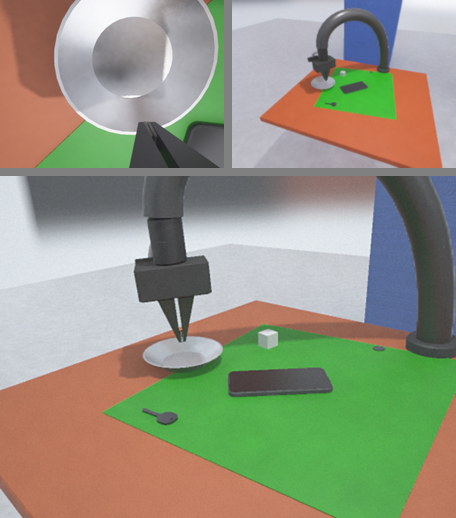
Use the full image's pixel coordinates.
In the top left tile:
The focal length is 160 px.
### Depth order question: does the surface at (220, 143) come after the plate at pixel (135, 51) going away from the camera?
Yes.

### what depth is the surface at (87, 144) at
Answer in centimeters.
18.5

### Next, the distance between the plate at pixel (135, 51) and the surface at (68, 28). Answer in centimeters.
6.6

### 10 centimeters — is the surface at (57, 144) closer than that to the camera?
No.

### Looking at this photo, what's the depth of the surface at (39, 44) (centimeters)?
15.0

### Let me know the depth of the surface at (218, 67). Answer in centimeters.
17.3

